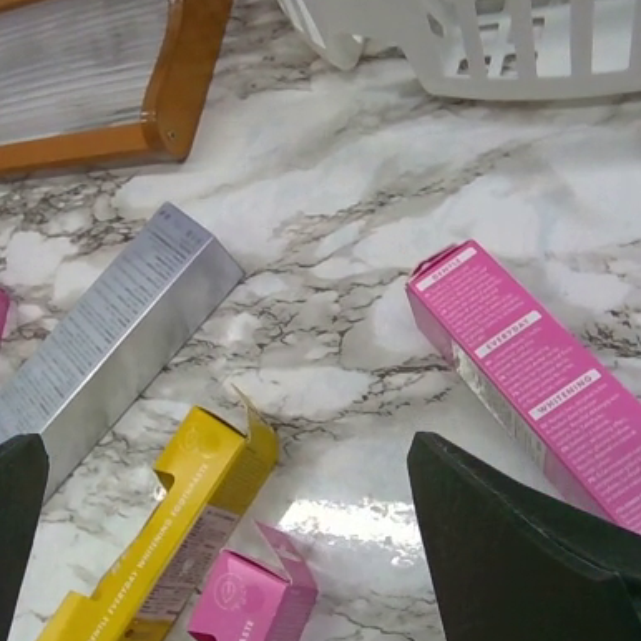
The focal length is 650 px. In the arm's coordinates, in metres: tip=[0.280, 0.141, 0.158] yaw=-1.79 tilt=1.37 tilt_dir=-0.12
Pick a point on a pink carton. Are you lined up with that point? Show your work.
Pink carton: at (616, 464)
Going straight down, the gripper lands at: (380, 557)
Error right in the image ≈ 0.089 m
Error up in the image ≈ 0.015 m
Image right, in the arm's axes = (cos(yaw), sin(yaw)) = (cos(-1.79), sin(-1.79)) = (-0.217, -0.976)
Image up, in the arm's axes = (-sin(yaw), cos(yaw)) = (0.976, -0.217)
Move = error right × image right + error up × image up = 0.089 × (-0.217, -0.976) + 0.015 × (0.976, -0.217) = (-0.005, -0.090) m
Goal = tip + move = (0.280, 0.141) + (-0.005, -0.090) = (0.275, 0.051) m
Length of the move = √((-0.005)² + (-0.090)²) = 0.090 m
Lined up (within 0.02 m)? 0.090 ≥ 0.02, so no
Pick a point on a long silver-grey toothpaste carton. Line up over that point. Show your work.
Long silver-grey toothpaste carton: at (173, 273)
Going straight down, the gripper lands at: (380, 557)
Error right in the image ≈ -0.078 m
Error up in the image ≈ 0.134 m
Image right, in the arm's axes = (cos(yaw), sin(yaw)) = (cos(-1.79), sin(-1.79)) = (-0.217, -0.976)
Image up, in the arm's axes = (-sin(yaw), cos(yaw)) = (0.976, -0.217)
Move = error right × image right + error up × image up = -0.078 × (-0.217, -0.976) + 0.134 × (0.976, -0.217) = (0.148, 0.047) m
Goal = tip + move = (0.280, 0.141) + (0.148, 0.047) = (0.428, 0.188) m
Length of the move = √(0.148² + 0.047²) = 0.155 m
Lined up before the move (within 0.02 m)? 0.155 ≥ 0.02, so no
